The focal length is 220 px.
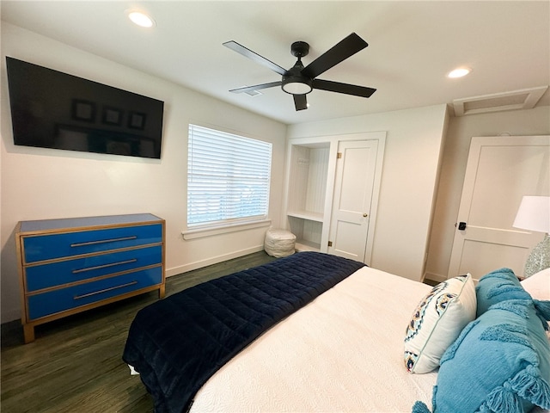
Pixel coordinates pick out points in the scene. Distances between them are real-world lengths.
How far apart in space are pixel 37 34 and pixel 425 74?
11.4 feet

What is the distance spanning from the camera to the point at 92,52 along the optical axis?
214cm

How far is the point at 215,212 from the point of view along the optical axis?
3502mm

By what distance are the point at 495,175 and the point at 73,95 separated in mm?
4807

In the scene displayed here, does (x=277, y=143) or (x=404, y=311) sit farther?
(x=277, y=143)

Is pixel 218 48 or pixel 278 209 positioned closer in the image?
pixel 218 48

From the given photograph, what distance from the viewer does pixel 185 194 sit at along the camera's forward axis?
3.06 metres

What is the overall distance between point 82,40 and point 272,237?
3365mm

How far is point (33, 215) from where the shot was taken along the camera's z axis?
2016mm

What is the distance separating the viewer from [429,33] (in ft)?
5.18

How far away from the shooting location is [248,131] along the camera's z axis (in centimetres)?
373

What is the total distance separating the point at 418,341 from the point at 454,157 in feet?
10.6

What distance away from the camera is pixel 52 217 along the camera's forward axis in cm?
211

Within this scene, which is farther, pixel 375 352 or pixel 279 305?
pixel 279 305

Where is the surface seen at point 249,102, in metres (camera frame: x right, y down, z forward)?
(-0.37, -1.50, 3.25)

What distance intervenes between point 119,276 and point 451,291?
2.64 m

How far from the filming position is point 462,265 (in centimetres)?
315

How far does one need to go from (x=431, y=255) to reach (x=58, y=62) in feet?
16.6

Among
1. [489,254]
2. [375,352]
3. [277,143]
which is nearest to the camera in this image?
[375,352]

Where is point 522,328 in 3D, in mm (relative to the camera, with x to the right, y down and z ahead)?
(849, 416, 766)

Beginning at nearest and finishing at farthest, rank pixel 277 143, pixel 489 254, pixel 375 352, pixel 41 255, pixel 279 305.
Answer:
pixel 375 352 < pixel 279 305 < pixel 41 255 < pixel 489 254 < pixel 277 143

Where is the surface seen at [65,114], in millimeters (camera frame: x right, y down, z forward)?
(-1900, -839, 2031)

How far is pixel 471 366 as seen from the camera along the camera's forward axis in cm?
73
